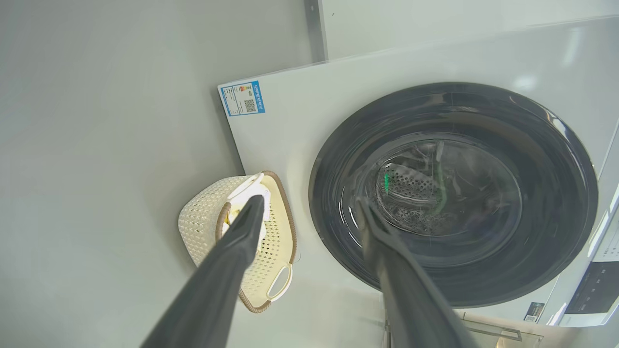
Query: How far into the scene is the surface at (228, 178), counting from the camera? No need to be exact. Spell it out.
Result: twenty-one inches
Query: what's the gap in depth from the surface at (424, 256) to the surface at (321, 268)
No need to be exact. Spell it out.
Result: six inches
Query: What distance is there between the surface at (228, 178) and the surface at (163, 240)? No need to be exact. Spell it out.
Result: seven inches
